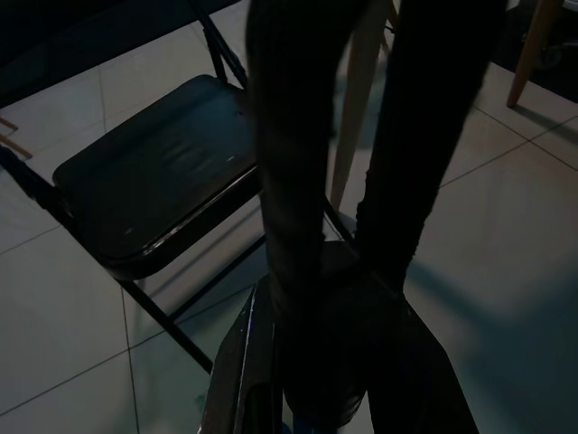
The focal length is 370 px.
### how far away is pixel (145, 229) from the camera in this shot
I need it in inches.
19.9 inches.

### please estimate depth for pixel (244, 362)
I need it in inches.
2.7 inches.

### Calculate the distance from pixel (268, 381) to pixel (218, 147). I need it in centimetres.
54.8 centimetres.

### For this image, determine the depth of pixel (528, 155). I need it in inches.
34.5 inches.

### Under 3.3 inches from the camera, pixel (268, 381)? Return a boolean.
True

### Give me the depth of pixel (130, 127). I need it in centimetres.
71.6 centimetres.

